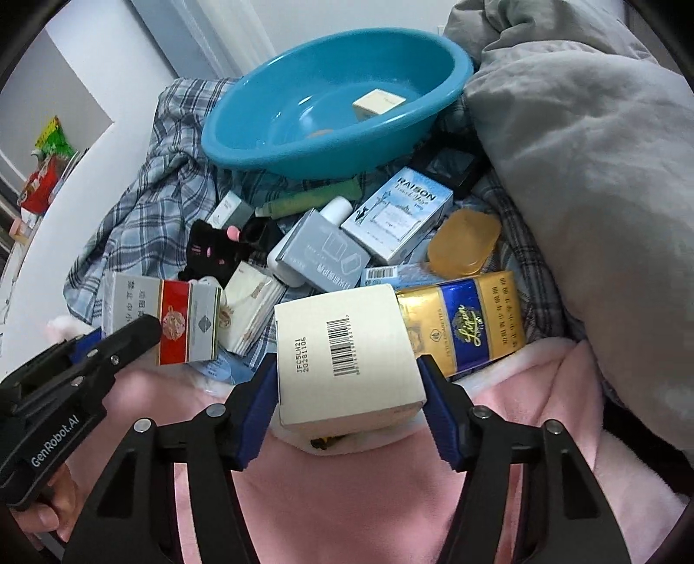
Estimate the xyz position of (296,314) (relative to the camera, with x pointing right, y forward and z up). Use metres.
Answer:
(-0.023, 0.120, -0.011)

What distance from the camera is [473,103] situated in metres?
0.159

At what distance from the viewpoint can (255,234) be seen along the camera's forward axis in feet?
0.781

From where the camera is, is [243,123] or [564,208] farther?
[243,123]

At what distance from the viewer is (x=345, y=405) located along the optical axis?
94mm

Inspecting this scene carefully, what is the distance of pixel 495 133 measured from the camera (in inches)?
5.93

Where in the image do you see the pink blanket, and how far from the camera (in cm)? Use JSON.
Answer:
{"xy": [347, 499], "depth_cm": 13.2}

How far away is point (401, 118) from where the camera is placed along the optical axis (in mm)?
167

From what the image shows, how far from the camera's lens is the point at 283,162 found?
0.636ft

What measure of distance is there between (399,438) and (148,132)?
85.7cm

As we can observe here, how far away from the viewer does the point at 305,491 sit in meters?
0.141

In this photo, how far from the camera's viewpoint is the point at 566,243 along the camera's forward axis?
0.106 metres

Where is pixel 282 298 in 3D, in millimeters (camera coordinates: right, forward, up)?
(-56, 232, -8)

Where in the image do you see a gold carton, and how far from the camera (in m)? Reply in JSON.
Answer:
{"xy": [473, 323], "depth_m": 0.142}

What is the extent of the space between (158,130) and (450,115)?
52.1cm

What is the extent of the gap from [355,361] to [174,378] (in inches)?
6.51

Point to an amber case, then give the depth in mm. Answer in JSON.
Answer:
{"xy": [464, 243], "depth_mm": 174}

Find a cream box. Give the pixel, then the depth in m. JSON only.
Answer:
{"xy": [347, 356], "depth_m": 0.106}

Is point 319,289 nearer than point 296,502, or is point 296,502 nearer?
point 296,502

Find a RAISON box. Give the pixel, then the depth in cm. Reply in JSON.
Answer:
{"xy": [397, 213], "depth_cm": 20.9}

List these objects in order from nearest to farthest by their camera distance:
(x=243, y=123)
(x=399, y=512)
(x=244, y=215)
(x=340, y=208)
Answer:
(x=399, y=512) < (x=340, y=208) < (x=244, y=215) < (x=243, y=123)

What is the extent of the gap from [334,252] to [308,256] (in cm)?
2.2

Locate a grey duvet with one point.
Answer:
[586,174]
